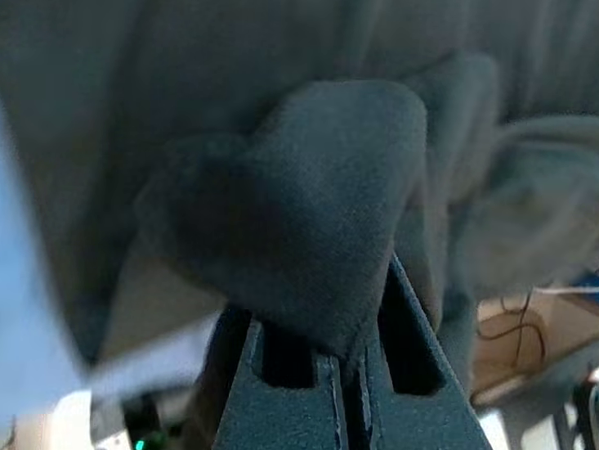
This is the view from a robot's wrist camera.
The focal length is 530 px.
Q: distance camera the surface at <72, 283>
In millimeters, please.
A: About 214 mm from the camera.
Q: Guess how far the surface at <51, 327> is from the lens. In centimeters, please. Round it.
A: Its depth is about 22 cm.
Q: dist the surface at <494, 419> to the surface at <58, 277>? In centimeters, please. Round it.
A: I get 42 cm.
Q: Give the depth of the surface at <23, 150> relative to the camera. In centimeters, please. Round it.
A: About 19 cm.
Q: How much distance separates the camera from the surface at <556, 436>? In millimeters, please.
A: It's about 526 mm away.
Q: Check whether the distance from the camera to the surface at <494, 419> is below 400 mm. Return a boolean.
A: false
